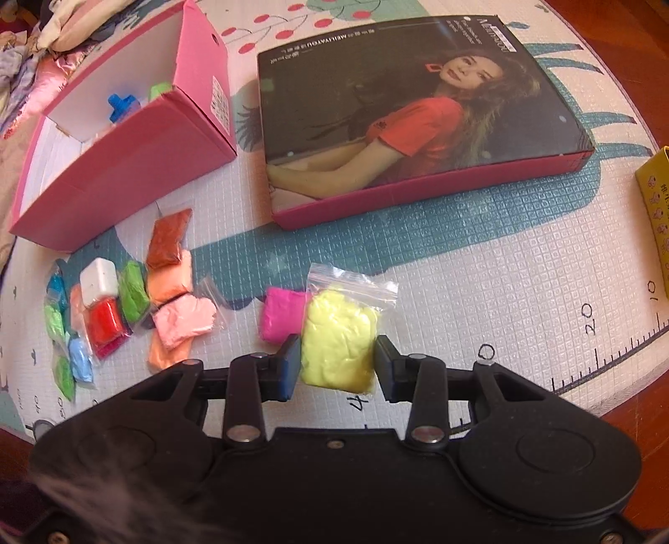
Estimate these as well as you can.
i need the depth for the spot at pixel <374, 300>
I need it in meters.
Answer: 0.147 m
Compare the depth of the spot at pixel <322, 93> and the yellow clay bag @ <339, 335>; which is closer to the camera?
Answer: The yellow clay bag @ <339, 335>
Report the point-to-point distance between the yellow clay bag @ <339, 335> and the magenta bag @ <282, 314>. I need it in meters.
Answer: 0.094 m
